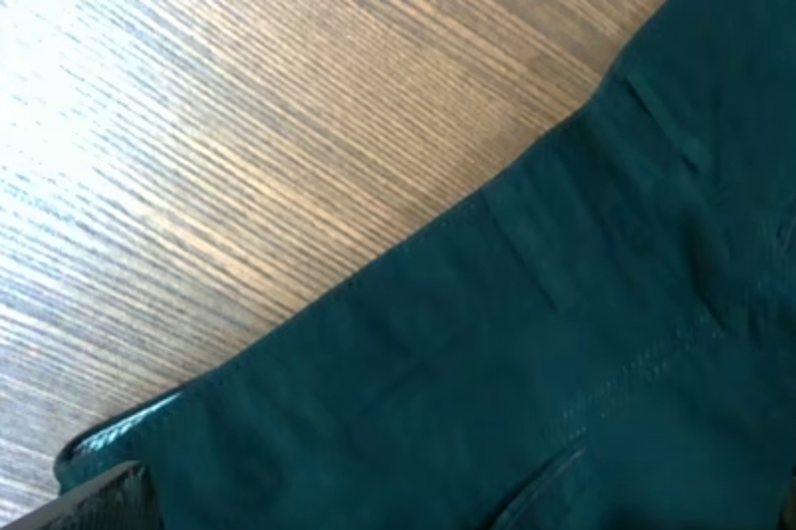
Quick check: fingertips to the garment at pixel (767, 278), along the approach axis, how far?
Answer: 15.7 cm forward.
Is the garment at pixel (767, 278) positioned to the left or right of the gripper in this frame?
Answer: Hmm, right.
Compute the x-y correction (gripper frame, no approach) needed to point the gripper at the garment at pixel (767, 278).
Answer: It's 11.6 cm right and 4.4 cm down.
